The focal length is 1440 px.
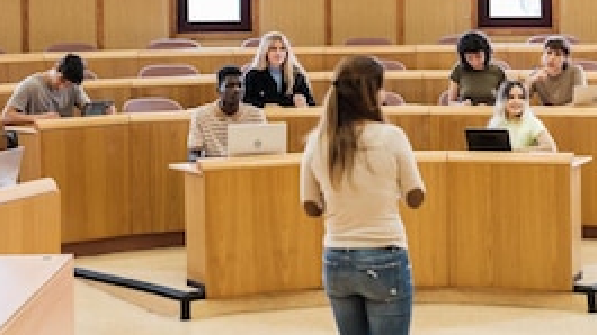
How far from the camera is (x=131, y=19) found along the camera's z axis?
47.7 feet

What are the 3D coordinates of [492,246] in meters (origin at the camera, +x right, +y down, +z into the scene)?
(1.06, 0.43, 7.85)

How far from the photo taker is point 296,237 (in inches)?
307

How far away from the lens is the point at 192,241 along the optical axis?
7942mm

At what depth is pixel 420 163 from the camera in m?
7.85

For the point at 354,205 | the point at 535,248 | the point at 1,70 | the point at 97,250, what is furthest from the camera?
the point at 1,70

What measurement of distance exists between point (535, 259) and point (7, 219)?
2.83m

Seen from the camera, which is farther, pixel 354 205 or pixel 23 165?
pixel 23 165

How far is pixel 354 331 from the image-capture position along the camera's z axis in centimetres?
486

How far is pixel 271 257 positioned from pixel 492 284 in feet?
3.98

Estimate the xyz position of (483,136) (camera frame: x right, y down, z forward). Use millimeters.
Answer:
(1016, -174, 7913)

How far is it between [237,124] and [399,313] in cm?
335

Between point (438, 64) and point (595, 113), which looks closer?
point (595, 113)

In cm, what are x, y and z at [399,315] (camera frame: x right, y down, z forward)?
(34, 49, 477)

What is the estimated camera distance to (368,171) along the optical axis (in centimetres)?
472

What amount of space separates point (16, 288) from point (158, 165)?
13.4 feet

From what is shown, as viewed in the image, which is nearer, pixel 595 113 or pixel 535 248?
pixel 535 248

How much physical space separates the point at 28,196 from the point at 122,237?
2.41m

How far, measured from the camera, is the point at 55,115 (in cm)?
947

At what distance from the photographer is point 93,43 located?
14.4m

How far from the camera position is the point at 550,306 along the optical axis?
7742mm

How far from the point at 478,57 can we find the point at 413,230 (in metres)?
2.18

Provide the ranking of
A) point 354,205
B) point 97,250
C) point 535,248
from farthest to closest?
1. point 97,250
2. point 535,248
3. point 354,205
